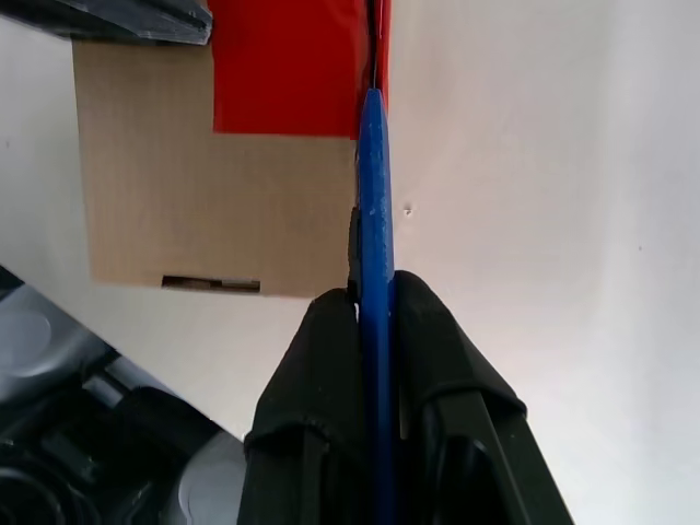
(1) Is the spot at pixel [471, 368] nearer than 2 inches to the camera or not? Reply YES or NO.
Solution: NO.
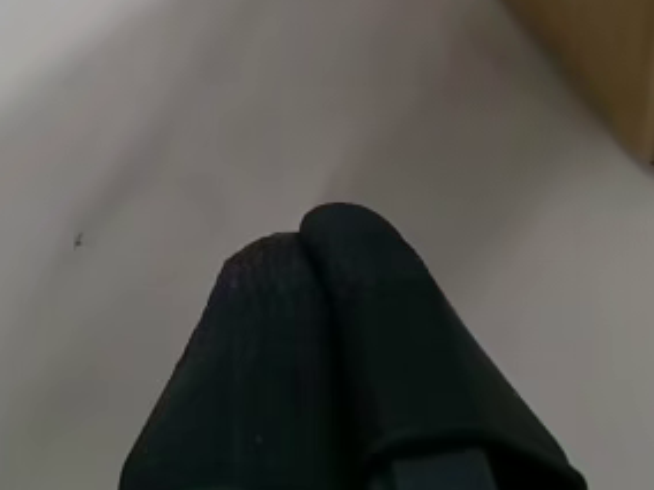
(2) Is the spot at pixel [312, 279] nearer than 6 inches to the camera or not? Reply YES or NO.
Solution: YES.
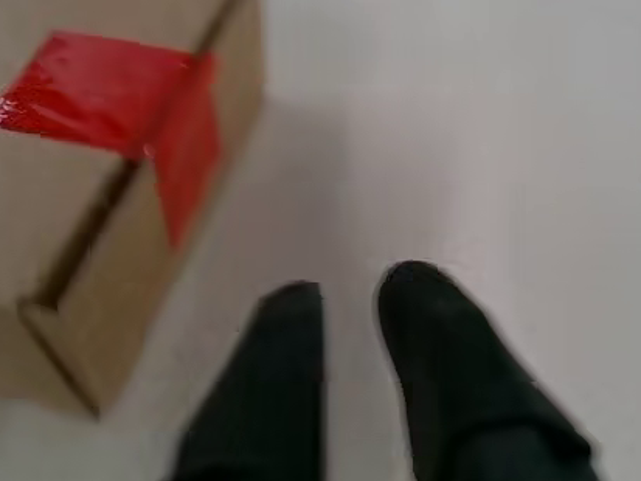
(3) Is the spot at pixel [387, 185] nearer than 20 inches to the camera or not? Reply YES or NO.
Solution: YES.
